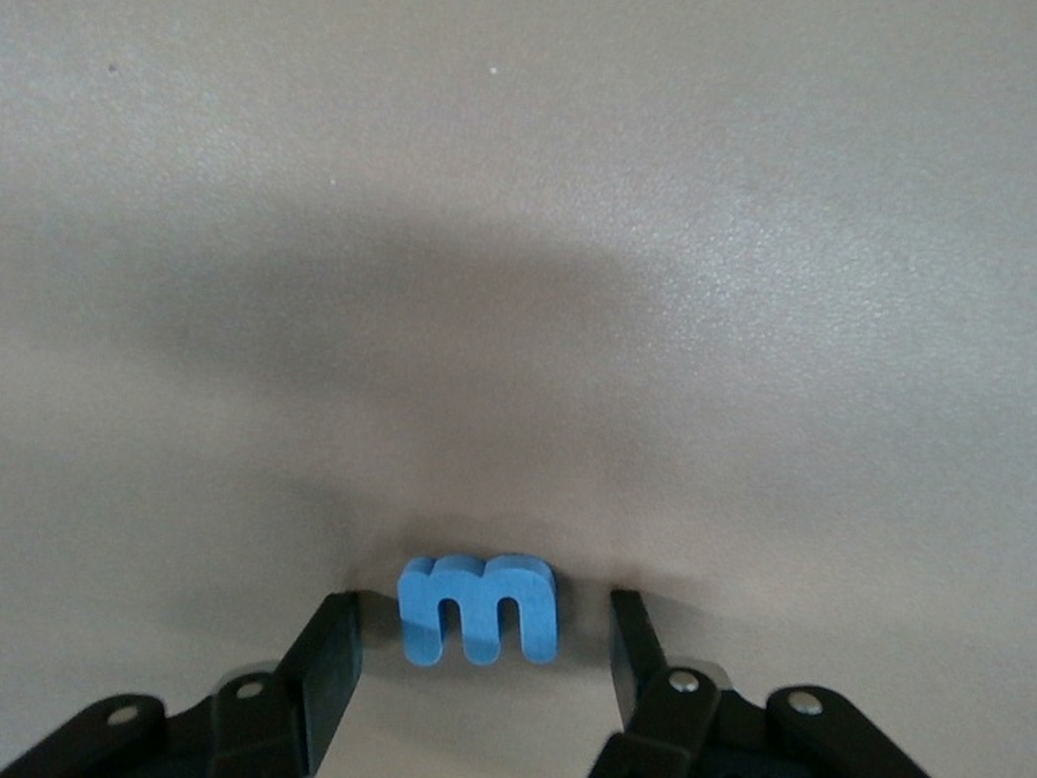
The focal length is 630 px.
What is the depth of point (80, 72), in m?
0.136
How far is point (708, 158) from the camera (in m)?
0.133
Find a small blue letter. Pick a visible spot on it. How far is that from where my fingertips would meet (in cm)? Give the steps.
Where the fingertips would meet: pixel (480, 619), depth ≈ 16.4 cm
Small blue letter: pixel (477, 584), depth ≈ 14.4 cm
Ahead = object depth − fingertip depth = 14.4 − 16.4 = -2.0 cm
Right of the fingertips ≈ 0.1 cm
Down from the fingertips ≈ -1.6 cm
Total distance = √(ahead² + right² + down²) = √((-2.0)² + 0.1² + (-1.6)²) = 2.6 cm
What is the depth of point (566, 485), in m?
0.146
